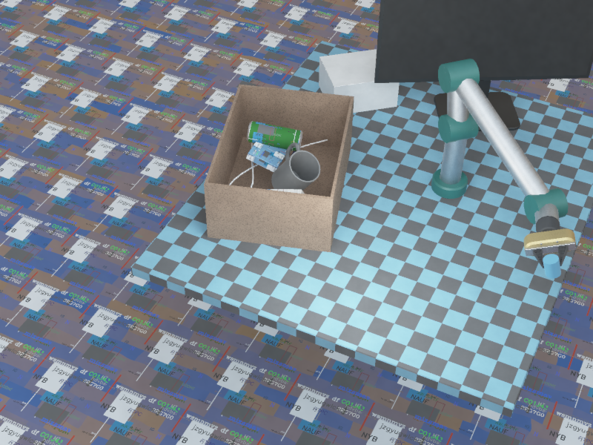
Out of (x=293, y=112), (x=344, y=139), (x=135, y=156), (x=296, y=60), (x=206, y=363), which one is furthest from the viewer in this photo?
(x=296, y=60)

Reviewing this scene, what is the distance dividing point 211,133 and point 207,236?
151.4 cm

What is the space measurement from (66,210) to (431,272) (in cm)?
166.4

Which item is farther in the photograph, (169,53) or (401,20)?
(169,53)

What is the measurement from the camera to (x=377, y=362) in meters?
2.133

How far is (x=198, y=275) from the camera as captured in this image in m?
2.300

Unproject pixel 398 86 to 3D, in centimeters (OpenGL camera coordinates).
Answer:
(28.2, 37.6, -273.6)

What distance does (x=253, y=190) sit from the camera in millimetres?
2266

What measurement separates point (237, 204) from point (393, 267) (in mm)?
394

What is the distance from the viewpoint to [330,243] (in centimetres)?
234.0

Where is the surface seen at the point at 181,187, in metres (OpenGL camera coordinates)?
(-0.419, 0.129, -3.618)

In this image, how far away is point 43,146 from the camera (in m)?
3.780

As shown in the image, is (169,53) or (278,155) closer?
(278,155)

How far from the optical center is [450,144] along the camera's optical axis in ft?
7.908

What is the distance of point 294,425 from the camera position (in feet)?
9.398

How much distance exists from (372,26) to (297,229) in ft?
7.565

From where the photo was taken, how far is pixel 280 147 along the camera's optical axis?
2.461 m

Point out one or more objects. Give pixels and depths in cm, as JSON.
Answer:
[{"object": "monitor", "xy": [485, 39], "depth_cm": 259.7}]
